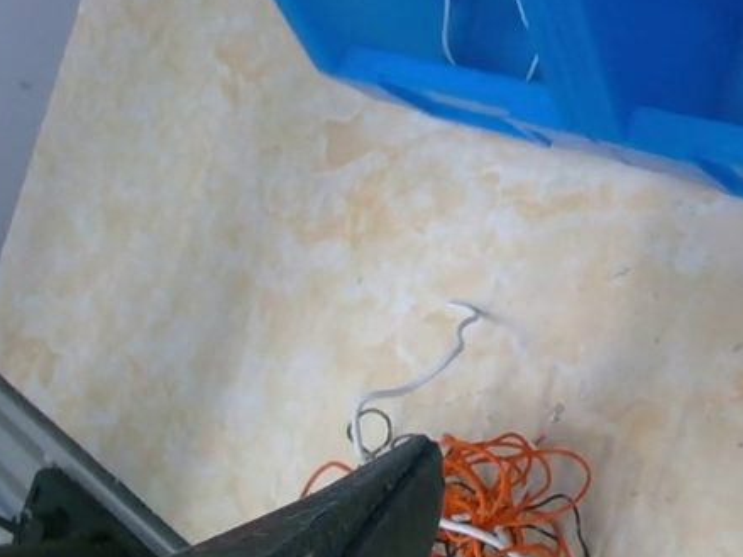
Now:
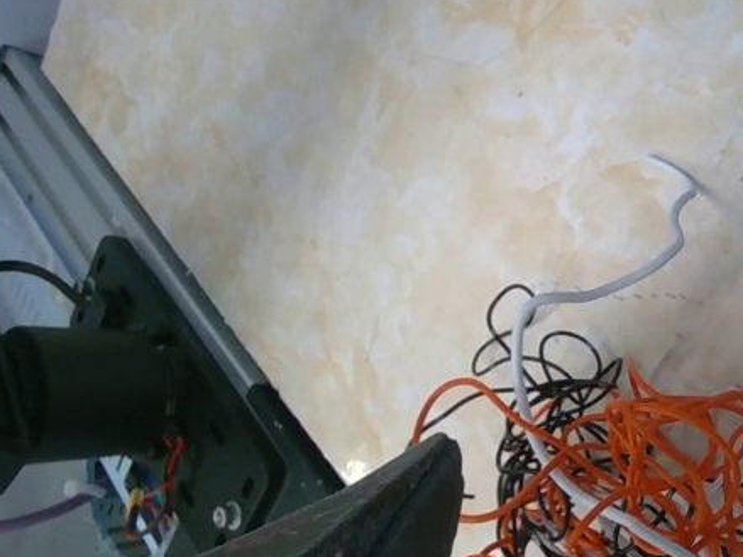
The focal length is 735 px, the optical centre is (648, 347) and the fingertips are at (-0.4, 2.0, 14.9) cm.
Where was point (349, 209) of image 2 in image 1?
[246, 393]
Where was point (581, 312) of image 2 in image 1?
[424, 421]
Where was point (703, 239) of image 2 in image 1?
[493, 349]
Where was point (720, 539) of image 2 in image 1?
[511, 522]
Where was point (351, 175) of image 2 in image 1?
[245, 367]
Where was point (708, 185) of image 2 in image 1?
[489, 312]
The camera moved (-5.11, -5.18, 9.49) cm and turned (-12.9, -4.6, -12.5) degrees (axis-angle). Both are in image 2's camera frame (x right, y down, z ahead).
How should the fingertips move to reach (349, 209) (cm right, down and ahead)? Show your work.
Same point in image 1: (246, 393)
Lens distortion: small
With the camera's turn undone = (246, 393) rotated by (12.9, 4.6, 12.5) degrees = (328, 148)
Disparity in y = 148 - 209 = -61 px
Pixels from centre = 148 - 347 = -199 px
Depth = (focal length * move down - pixels from centre * move ahead) / disparity = (735 * (-5.18) - (-199) * 9.49) / (-61) = (-3807.3 - (-1888.51)) / (-61) = -1918.79 / (-61) = 31.5 cm
Right of the camera = (x - centre x) * depth / focal length = (349 - 648) * 31.5 / 735 = -12.8 cm
Down from the camera = (y - centre y) * depth / focal length = (209 - 347) * 31.5 / 735 = -5.9 cm
From the fingertips = (right, down, depth) - fingertips = (-12.8, -5.9, 31.5) - (-0.4, 2.0, 14.9) = (-12.4, -7.9, 16.6) cm
Between the fingers? no
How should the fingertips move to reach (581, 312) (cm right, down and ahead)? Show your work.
Same point in image 1: (424, 421)
Lens distortion: small
With the camera's turn undone = (424, 421) rotated by (12.9, 4.6, 12.5) degrees = (492, 213)
Disparity in y = 213 - 312 = -99 px
Pixels from centre = 213 - 347 = -134 px
Depth = (focal length * move down - pixels from centre * move ahead) / disparity = (735 * (-5.18) - (-134) * 9.49) / (-99) = (-3807.3 - (-1271.66)) / (-99) = -2535.64 / (-99) = 25.6 cm
Right of the camera = (x - centre x) * depth / focal length = (581 - 648) * 25.6 / 735 = -2.3 cm
Down from the camera = (y - centre y) * depth / focal length = (312 - 347) * 25.6 / 735 = -1.2 cm
From the fingertips = (right, down, depth) - fingertips = (-2.3, -1.2, 25.6) - (-0.4, 2.0, 14.9) = (-1.9, -3.2, 10.7) cm
Between the fingers? no
